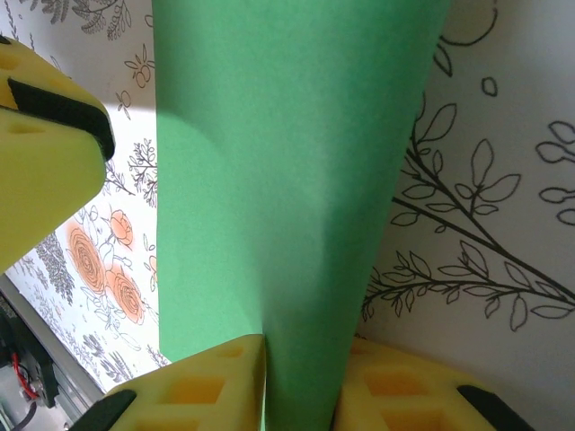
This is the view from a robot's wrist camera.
Comparing how far the spot at (139, 135) and the spot at (426, 307) are from the camera, the farther is the spot at (139, 135).
The spot at (76, 390) sits 29.3 cm from the camera.
The straight-line distance between the spot at (139, 135) and the spot at (76, 390) is 27.6 cm.
The range from the camera to the spot at (302, 125) is 7.1 cm.
The camera is separated from the spot at (211, 123) by 9.4 cm.
